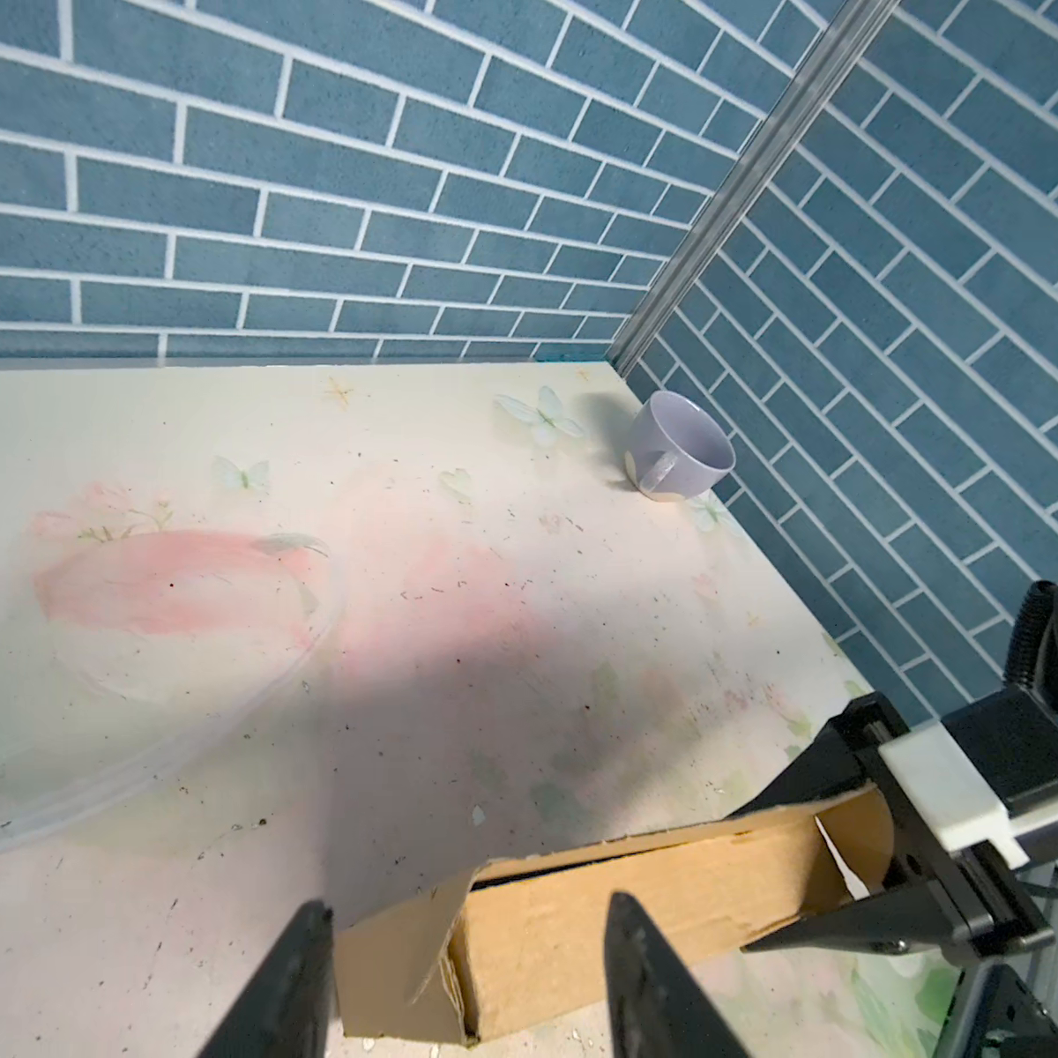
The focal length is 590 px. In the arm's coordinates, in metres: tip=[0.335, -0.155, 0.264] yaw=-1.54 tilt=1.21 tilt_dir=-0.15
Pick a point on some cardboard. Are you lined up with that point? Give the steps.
Cardboard: at (471, 960)
Where the gripper would land if lowered straight down: (212, 1050)
Gap right in the picture ≈ 0.053 m
Gap up in the picture ≈ 0.013 m
Picture right, in the arm's axes = (cos(yaw), sin(yaw)) = (cos(-1.54), sin(-1.54)) = (0.031, -1.000)
Picture up, in the arm's axes = (-sin(yaw), cos(yaw)) = (1.000, 0.031)
Move = gap right × picture right + gap up × picture up = 0.053 × (0.031, -1.000) + 0.013 × (1.000, 0.031) = (0.015, -0.053) m
Goal = tip + move = (0.335, -0.155) + (0.015, -0.053) = (0.350, -0.208) m
Length of the move = √(0.015² + (-0.053)²) = 0.055 m
Lined up (within 0.02 m)? 0.055 ≥ 0.02, so no
